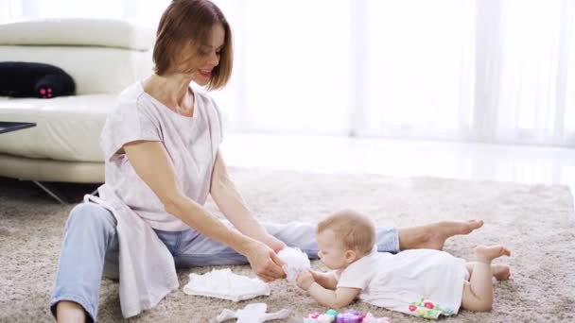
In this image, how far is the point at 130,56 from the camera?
3.10 metres

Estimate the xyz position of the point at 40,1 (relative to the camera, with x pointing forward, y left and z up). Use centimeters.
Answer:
(485, 180, 117)

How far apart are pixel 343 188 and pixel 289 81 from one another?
5.69 feet

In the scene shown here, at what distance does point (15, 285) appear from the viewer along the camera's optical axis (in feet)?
5.77

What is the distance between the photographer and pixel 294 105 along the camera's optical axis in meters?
4.50

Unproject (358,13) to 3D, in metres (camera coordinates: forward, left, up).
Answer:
(4.25, -0.46, 0.94)

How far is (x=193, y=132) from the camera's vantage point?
5.80 ft

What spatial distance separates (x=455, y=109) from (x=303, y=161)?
3.85 feet

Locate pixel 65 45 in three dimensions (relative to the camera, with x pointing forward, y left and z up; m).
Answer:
(3.23, 1.07, 0.56)

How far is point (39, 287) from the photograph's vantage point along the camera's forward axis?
1744 mm

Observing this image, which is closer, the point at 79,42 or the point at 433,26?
the point at 79,42

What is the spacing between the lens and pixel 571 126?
12.9 ft

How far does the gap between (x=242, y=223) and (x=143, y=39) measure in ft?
5.24

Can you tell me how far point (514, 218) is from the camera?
236cm

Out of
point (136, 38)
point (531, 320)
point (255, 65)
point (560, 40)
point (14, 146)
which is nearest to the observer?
point (531, 320)

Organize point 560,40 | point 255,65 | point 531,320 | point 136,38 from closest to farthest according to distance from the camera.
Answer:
point 531,320 < point 136,38 < point 560,40 < point 255,65

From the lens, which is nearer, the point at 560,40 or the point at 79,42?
the point at 79,42

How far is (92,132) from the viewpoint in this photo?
8.11ft

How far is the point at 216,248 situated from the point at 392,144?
2444 millimetres

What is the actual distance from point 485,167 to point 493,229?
114cm

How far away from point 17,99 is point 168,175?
5.16 feet

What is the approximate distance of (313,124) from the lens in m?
4.49
